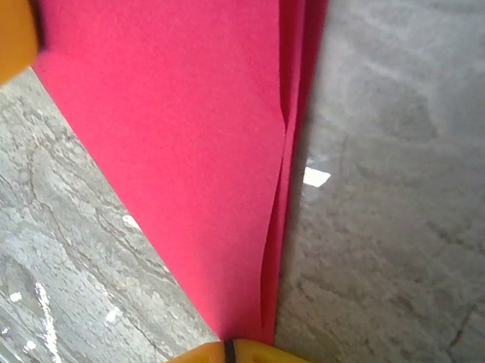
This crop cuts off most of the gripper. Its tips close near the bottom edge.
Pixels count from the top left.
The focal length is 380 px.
From the fingertips, the distance to the paper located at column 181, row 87 comes to 0.065 metres.
